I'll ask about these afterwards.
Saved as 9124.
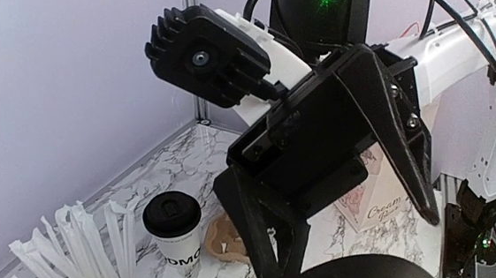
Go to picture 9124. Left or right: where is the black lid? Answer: Left
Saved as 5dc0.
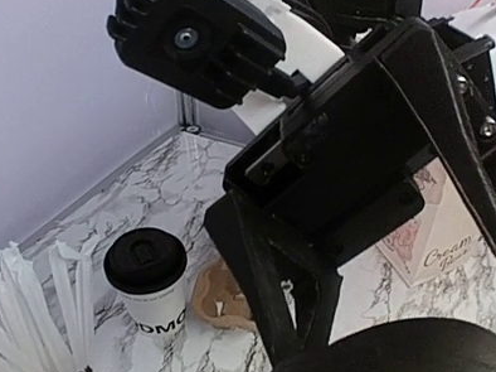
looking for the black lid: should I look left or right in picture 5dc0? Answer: Left
